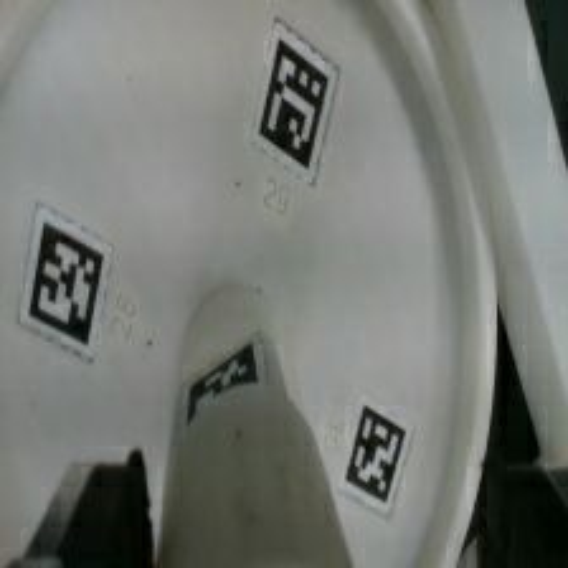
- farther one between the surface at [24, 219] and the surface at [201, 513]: The surface at [24, 219]
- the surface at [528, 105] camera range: 13.8 centimeters
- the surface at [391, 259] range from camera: 16.4 centimeters
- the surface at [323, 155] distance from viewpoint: 15.4 centimeters
